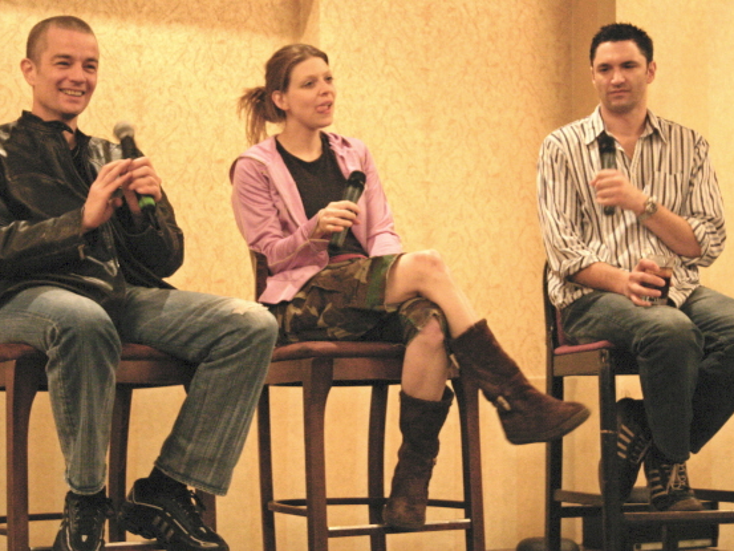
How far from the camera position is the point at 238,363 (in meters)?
4.19

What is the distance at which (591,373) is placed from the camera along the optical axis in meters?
5.19

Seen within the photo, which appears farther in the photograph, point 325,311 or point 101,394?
point 325,311

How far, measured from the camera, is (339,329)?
468 centimetres

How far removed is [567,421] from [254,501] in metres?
2.13

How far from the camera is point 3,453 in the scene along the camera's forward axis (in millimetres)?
5686

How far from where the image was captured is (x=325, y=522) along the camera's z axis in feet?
14.5

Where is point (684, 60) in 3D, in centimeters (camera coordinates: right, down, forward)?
(112, -76, 701)

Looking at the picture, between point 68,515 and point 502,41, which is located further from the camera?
point 502,41

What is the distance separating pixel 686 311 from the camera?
17.3ft

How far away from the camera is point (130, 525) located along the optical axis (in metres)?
4.04

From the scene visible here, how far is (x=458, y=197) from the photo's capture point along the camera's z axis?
276 inches

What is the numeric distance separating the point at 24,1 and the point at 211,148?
80 centimetres

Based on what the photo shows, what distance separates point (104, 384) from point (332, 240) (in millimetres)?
765

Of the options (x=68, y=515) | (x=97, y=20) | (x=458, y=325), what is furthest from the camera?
(x=97, y=20)

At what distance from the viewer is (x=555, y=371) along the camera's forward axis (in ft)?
18.2

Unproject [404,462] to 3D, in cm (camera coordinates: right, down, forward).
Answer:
(9, 43, 454)

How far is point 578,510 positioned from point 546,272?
68cm

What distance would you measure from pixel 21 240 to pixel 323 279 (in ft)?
3.06

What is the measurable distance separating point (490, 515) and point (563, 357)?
159 cm

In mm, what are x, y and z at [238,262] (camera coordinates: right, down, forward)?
(-420, -43, 6480)

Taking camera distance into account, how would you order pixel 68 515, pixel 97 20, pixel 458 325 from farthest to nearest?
pixel 97 20, pixel 458 325, pixel 68 515
